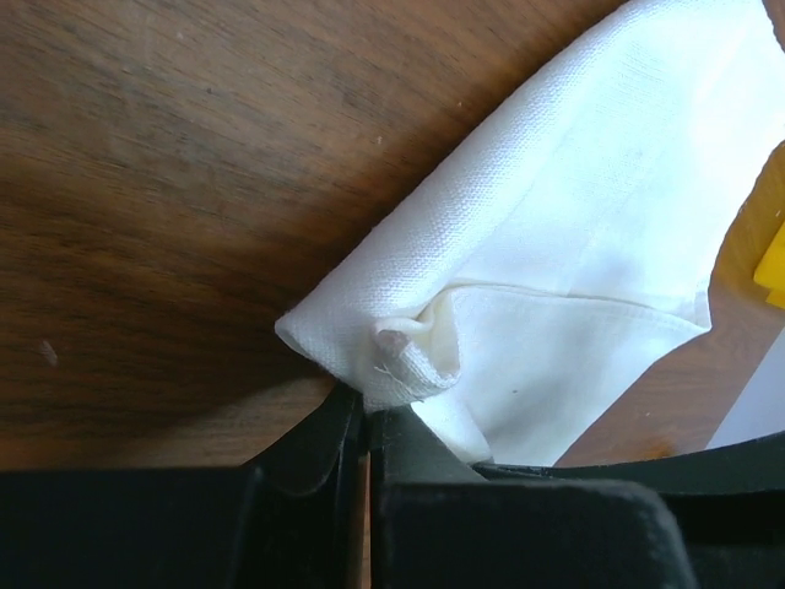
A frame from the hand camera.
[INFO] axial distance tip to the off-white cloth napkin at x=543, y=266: 2 inches
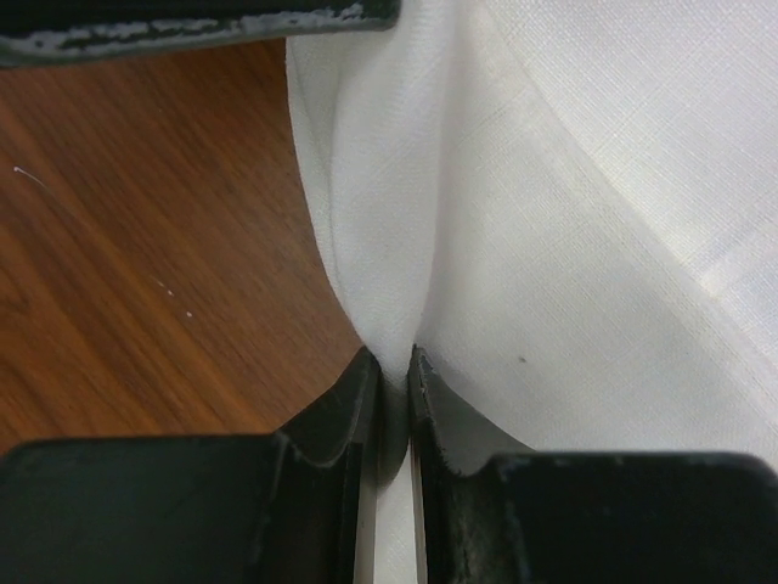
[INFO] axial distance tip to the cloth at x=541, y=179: 1 inch
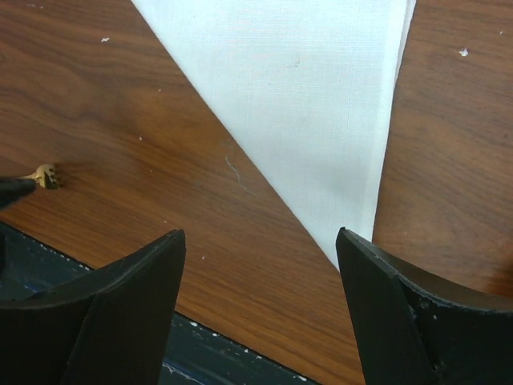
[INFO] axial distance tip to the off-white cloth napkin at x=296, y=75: 5 inches
